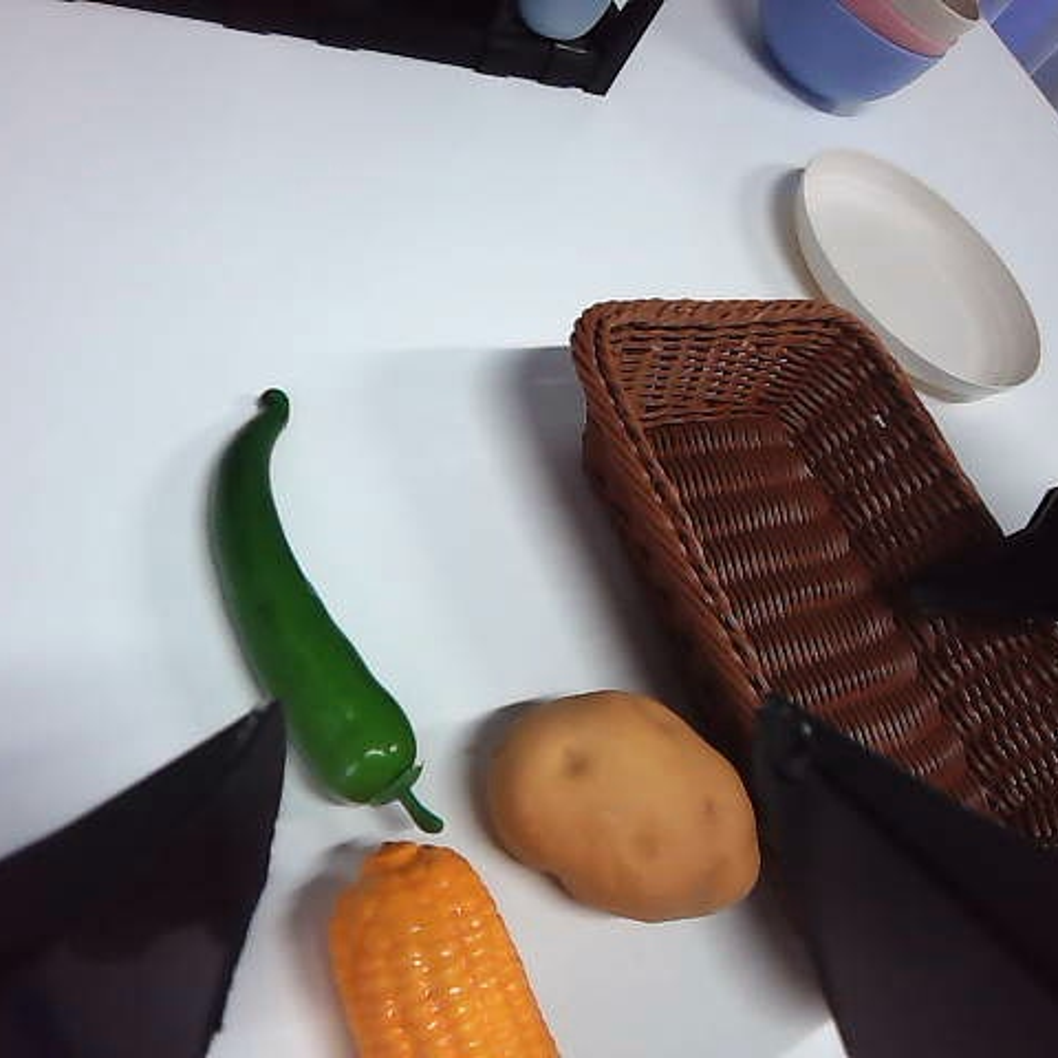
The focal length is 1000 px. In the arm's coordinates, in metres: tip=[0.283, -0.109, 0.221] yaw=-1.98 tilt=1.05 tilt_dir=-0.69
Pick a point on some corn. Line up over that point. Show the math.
Corn: pixel (439, 970)
Going straight down, the gripper lands at: (208, 1015)
Gap right in the picture ≈ 0.050 m
Gap up in the picture ≈ 0.006 m
Picture right, in the arm's axes = (cos(yaw), sin(yaw)) = (cos(-1.98), sin(-1.98)) = (-0.398, -0.917)
Picture up, in the arm's axes = (-sin(yaw), cos(yaw)) = (0.917, -0.398)
Move = gap right × picture right + gap up × picture up = 0.050 × (-0.398, -0.917) + 0.006 × (0.917, -0.398) = (-0.014, -0.048) m
Target = tip + move = (0.283, -0.109) + (-0.014, -0.048) = (0.269, -0.157) m
Distance to move = √((-0.014)² + (-0.048)²) = 0.050 m
Lined up to begin with (within 0.02 m)? 0.050 ≥ 0.02, so no
